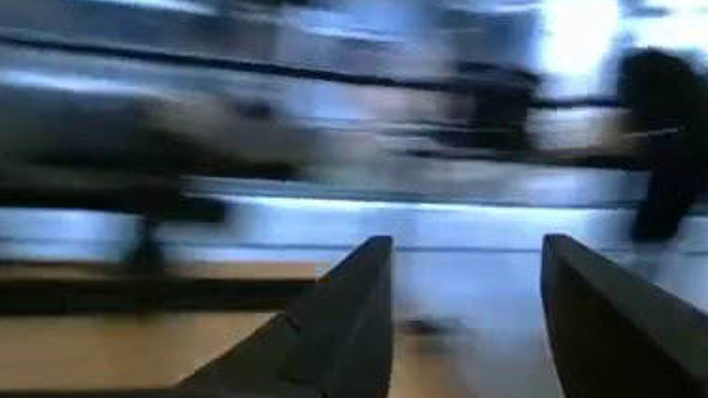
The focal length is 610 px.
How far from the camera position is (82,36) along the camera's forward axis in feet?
10.158

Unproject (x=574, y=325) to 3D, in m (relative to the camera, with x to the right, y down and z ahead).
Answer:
(0.032, 0.018, 0.087)

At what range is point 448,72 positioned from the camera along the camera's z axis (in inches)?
130.44

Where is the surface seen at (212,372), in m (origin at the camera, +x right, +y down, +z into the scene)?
(-0.014, 0.018, 0.065)

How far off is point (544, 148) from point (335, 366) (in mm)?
3519

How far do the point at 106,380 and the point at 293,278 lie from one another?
0.358 m

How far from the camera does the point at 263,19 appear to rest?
3.192m

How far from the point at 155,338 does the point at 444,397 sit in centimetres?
39.1

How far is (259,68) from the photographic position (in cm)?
323.0

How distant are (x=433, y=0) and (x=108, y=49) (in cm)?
169.8

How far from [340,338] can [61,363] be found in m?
0.808

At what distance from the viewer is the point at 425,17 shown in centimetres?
327.0

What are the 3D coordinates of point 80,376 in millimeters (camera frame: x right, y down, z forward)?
(-314, 204, 757)

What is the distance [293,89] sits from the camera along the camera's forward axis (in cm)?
324.9

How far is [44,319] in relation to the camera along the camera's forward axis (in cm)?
85.8

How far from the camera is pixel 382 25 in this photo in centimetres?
325.6

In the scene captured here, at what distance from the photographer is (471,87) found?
3333mm

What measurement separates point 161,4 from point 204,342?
2658 millimetres
